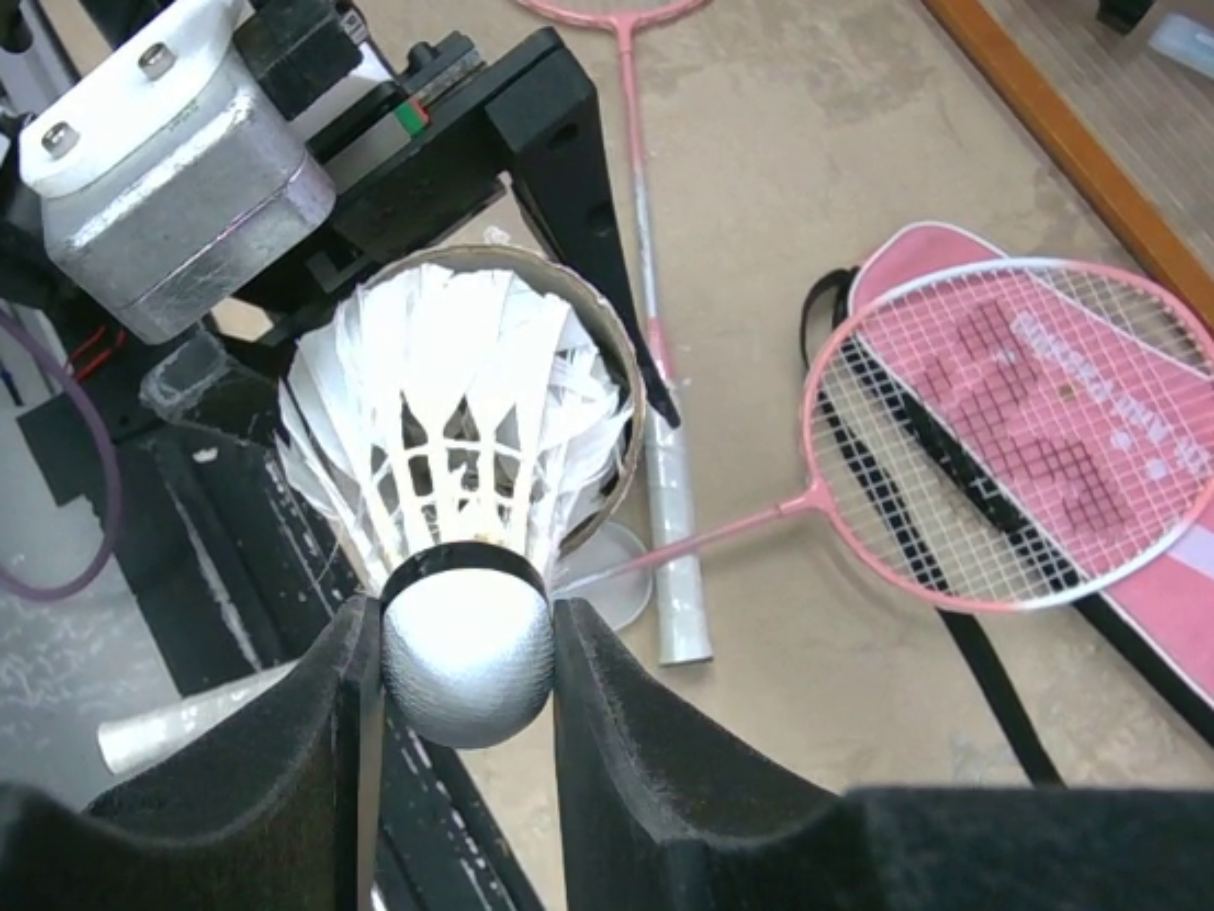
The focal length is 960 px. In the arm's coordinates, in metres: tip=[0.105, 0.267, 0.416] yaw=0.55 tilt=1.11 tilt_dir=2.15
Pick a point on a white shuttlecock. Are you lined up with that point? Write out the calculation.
White shuttlecock: at (453, 396)
Spot straight below the gripper: (470, 613)
Error right in the image: about -0.004 m
Error up in the image: about 0.038 m
Image right, in the arm's axes = (cos(yaw), sin(yaw)) = (cos(0.55), sin(0.55)) = (0.853, 0.523)
Image up, in the arm's axes = (-sin(yaw), cos(yaw)) = (-0.523, 0.853)
Move = error right * image right + error up * image up = -0.004 * (0.853, 0.523) + 0.038 * (-0.523, 0.853) = (-0.023, 0.030) m
Target = tip + move = (0.105, 0.267) + (-0.023, 0.030) = (0.082, 0.297) m
Distance to move = sqrt((-0.023)^2 + 0.030^2) = 0.038 m
Lined up (within 0.02 m)? 0.038 >= 0.02, so no
